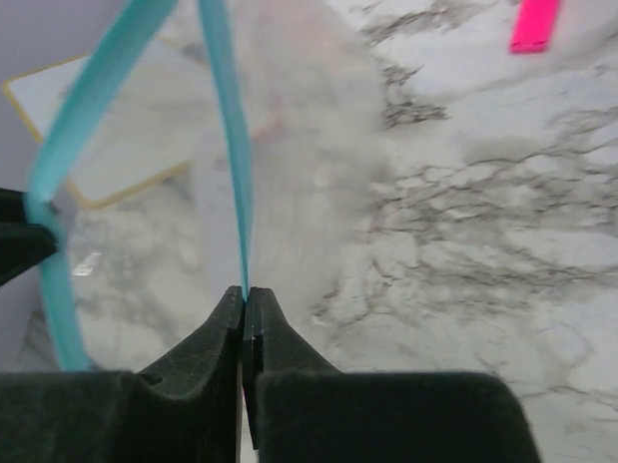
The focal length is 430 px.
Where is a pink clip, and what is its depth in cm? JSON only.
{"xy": [541, 25], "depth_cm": 32.0}
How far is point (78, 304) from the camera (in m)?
0.650
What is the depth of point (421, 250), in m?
0.353
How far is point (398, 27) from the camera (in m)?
0.399
